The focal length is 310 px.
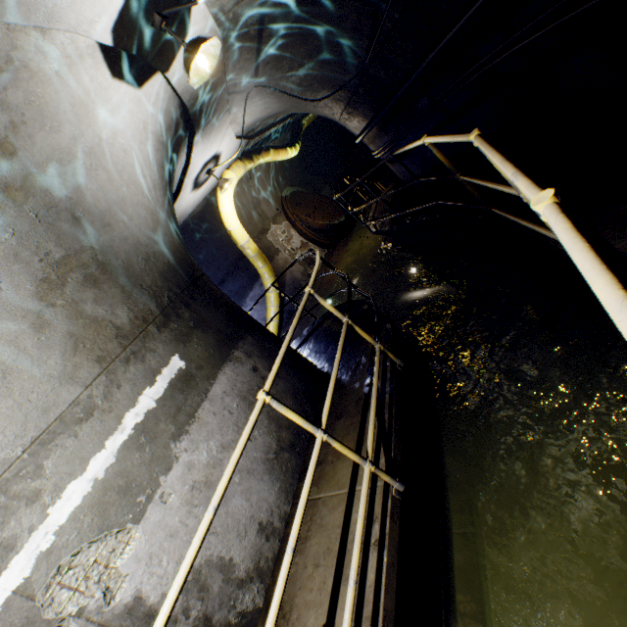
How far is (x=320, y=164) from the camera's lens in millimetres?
16156

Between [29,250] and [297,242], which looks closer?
[29,250]

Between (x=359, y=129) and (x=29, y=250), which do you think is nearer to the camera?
(x=29, y=250)

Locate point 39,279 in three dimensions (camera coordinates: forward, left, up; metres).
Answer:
(2.48, 2.16, 0.27)

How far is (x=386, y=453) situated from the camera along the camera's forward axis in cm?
263

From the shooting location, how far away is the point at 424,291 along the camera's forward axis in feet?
19.4

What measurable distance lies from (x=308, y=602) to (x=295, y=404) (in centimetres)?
197

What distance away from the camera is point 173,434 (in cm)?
291

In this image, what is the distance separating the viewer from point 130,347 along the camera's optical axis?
3.01 metres

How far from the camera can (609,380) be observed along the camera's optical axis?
8.38ft

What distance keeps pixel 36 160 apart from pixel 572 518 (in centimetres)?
474

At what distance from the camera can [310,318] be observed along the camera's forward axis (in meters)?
10.2

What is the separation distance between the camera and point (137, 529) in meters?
2.43

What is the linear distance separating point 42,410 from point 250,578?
7.20 ft

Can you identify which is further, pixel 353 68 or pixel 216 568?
pixel 353 68

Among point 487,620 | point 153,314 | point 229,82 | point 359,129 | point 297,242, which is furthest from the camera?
point 297,242

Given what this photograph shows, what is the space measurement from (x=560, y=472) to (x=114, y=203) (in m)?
4.61

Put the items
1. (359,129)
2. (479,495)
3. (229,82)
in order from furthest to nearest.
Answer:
(359,129)
(229,82)
(479,495)

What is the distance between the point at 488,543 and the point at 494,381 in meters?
1.54

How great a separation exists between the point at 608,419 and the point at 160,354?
3922 millimetres

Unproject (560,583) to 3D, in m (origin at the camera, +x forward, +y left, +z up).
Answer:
(2.05, -1.62, -1.77)

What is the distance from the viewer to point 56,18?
206cm

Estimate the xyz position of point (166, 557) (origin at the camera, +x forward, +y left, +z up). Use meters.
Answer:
(2.46, 1.15, -1.91)
